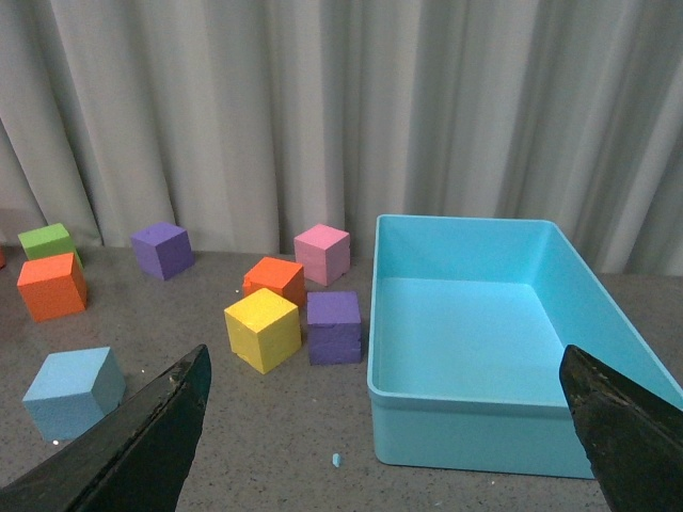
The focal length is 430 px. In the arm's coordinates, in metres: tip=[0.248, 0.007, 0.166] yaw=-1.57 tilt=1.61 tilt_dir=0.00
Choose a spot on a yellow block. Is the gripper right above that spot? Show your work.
Yellow block: pixel (264, 330)
Spot straight below the gripper: below the image
Offset right in the image ≈ -0.096 m
Offset up in the image ≈ 0.282 m
Image right, in the arm's axes = (cos(yaw), sin(yaw)) = (cos(-1.57), sin(-1.57)) = (0.001, -1.000)
Image up, in the arm's axes = (-sin(yaw), cos(yaw)) = (1.000, 0.001)
Move = offset right × image right + offset up × image up = -0.096 × (0.001, -1.000) + 0.282 × (1.000, 0.001) = (0.282, 0.096) m
New position = tip + move = (0.248, 0.007) + (0.282, 0.096) = (0.530, 0.103) m
Length of the move = √(0.282² + 0.096²) = 0.298 m
Lined up (within 0.02 m)? 0.298 ≥ 0.02, so no
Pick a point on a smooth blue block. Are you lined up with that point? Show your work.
Smooth blue block: pixel (77, 388)
Spot straight below the gripper: below the image
Offset right in the image ≈ -0.251 m
Offset up in the image ≈ 0.201 m
Image right, in the arm's axes = (cos(yaw), sin(yaw)) = (cos(-1.57), sin(-1.57)) = (0.001, -1.000)
Image up, in the arm's axes = (-sin(yaw), cos(yaw)) = (1.000, 0.001)
Move = offset right × image right + offset up × image up = -0.251 × (0.001, -1.000) + 0.201 × (1.000, 0.001) = (0.201, 0.251) m
New position = tip + move = (0.248, 0.007) + (0.201, 0.251) = (0.449, 0.258) m
Length of the move = √(0.201² + 0.251²) = 0.322 m
Lined up (within 0.02 m)? 0.322 ≥ 0.02, so no
